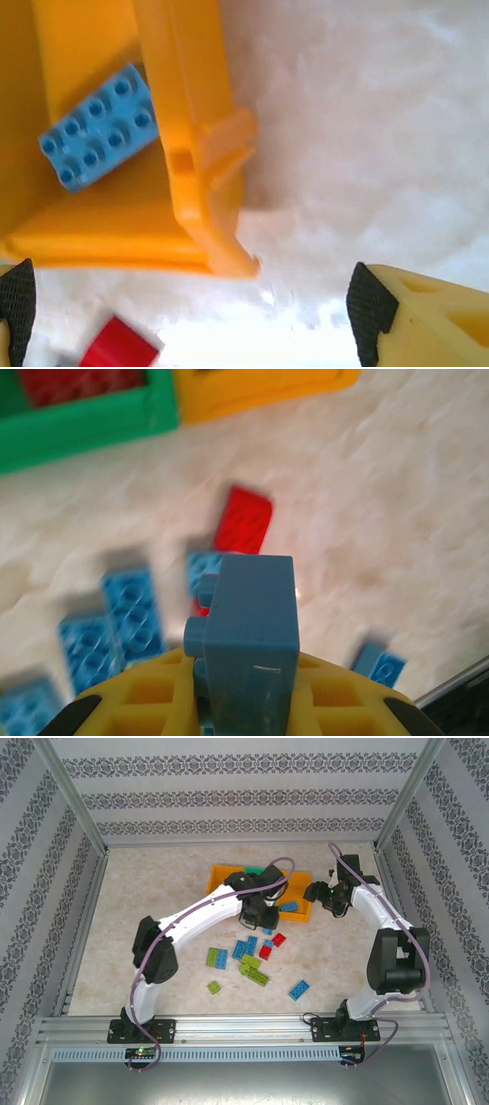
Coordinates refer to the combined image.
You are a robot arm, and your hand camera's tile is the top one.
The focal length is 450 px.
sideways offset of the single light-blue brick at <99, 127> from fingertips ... left: 1.5 inches
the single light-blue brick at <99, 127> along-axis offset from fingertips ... 4.2 inches
